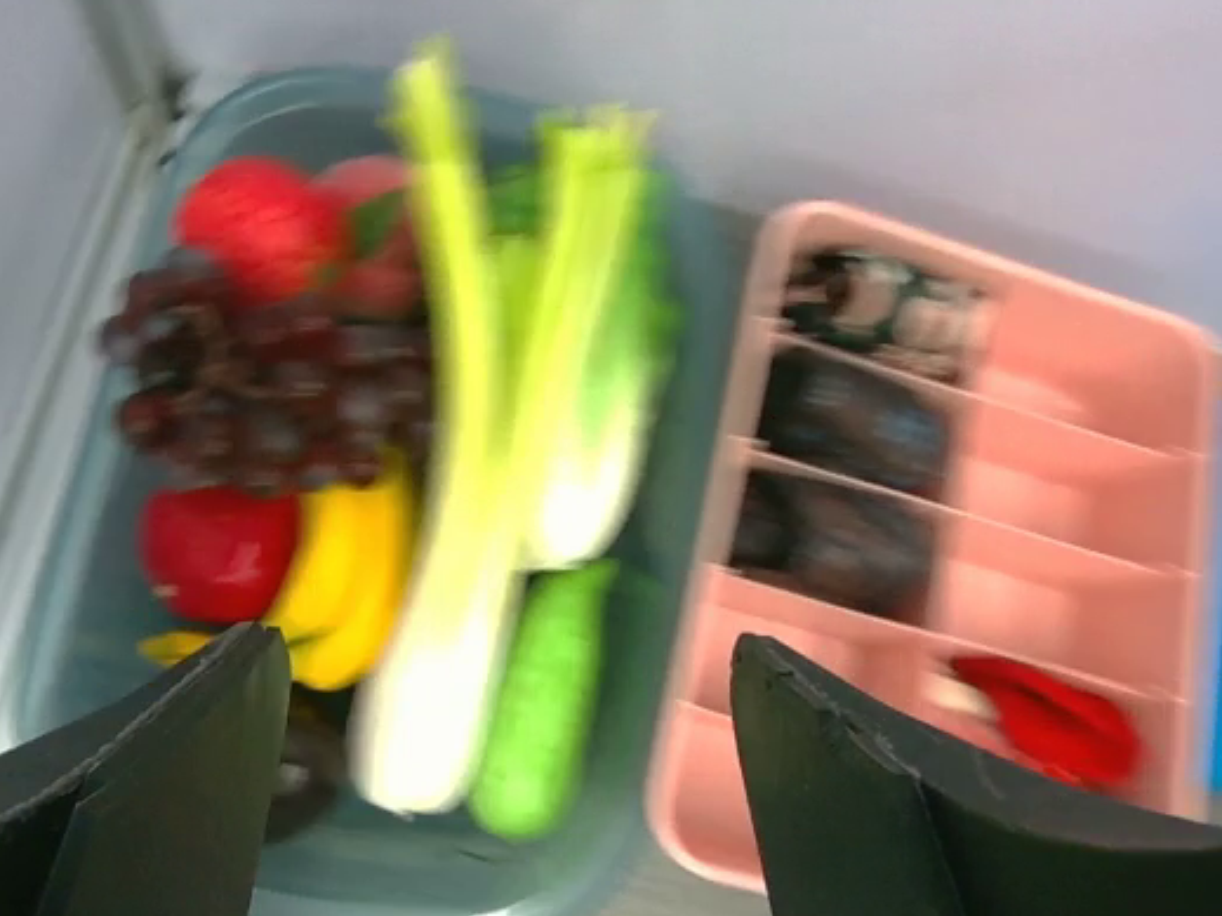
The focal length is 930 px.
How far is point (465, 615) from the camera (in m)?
0.357
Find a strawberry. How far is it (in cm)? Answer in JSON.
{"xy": [255, 215], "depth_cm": 36.4}
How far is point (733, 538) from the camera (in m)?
0.401
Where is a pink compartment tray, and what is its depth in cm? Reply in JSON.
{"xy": [1077, 507], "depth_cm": 48.8}
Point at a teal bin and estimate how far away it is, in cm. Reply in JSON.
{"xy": [370, 879], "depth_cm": 36.6}
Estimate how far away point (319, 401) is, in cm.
31.9
